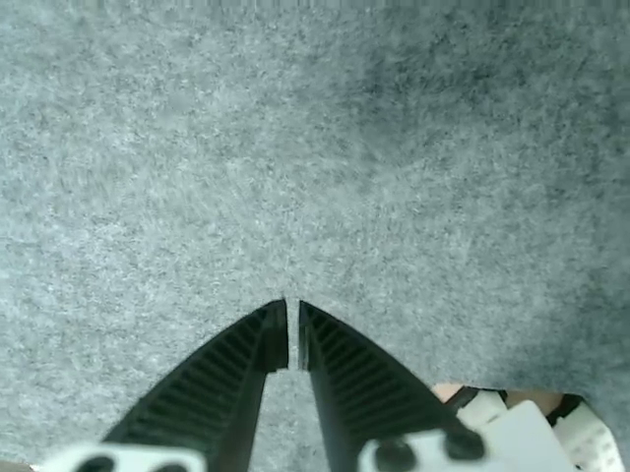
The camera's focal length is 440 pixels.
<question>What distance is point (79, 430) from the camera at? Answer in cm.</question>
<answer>25.3cm</answer>
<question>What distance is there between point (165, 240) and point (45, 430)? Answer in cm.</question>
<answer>14.2cm</answer>
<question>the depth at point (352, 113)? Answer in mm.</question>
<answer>190mm</answer>
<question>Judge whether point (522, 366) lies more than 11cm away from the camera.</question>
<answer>yes</answer>
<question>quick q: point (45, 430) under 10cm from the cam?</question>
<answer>no</answer>
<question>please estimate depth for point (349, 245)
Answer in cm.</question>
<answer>21.0cm</answer>
